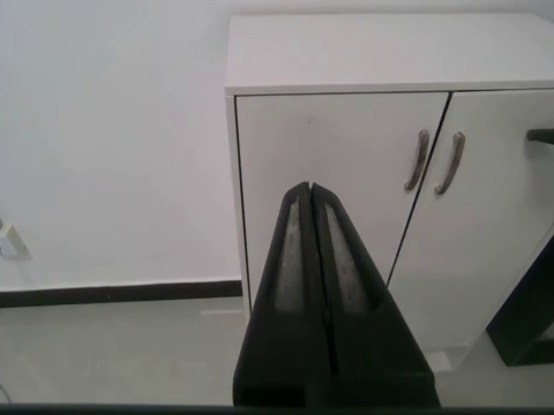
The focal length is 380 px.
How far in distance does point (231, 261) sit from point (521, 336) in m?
0.721

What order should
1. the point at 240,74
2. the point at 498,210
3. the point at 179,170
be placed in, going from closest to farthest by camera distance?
the point at 240,74 → the point at 498,210 → the point at 179,170

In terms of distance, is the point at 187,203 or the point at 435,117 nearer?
the point at 435,117

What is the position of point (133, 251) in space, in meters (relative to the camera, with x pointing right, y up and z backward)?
(-0.365, -0.113, -0.955)

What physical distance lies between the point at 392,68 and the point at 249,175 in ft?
0.695

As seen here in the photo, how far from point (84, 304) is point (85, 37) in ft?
2.479

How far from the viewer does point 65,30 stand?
60.7 cm

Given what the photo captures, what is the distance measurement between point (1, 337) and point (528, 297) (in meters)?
1.327

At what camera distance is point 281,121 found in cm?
42.8

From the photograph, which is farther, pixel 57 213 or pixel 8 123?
pixel 57 213

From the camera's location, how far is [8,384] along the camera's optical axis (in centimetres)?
92.3

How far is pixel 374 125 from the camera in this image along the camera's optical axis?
0.447 metres

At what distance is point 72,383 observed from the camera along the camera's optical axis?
3.034 feet

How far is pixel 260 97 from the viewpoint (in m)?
0.406

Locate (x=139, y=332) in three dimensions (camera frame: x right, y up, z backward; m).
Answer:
(-0.374, -0.340, -1.015)

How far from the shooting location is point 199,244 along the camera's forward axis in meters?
0.958

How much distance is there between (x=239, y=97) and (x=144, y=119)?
0.380 meters

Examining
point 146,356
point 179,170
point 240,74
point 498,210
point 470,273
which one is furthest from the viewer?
point 146,356

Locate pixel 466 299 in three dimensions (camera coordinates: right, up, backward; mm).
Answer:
(366, -177, -719)

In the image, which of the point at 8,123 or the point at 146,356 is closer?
the point at 8,123

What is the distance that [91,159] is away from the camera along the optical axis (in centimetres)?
76.8

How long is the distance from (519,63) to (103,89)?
64.6cm

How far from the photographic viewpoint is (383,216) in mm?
554
